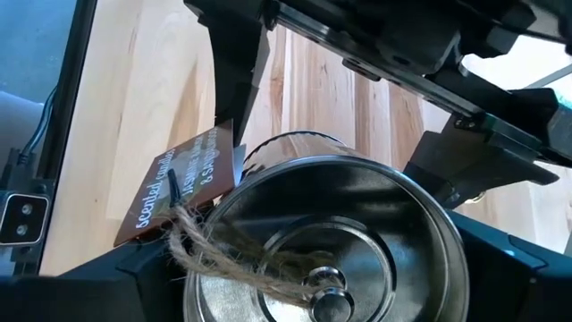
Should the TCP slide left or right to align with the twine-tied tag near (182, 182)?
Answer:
Confirmed: left.
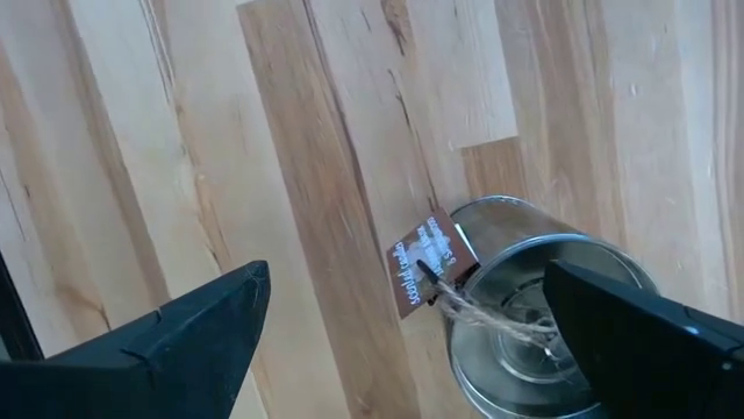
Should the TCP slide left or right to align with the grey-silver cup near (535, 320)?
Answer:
Confirmed: right.
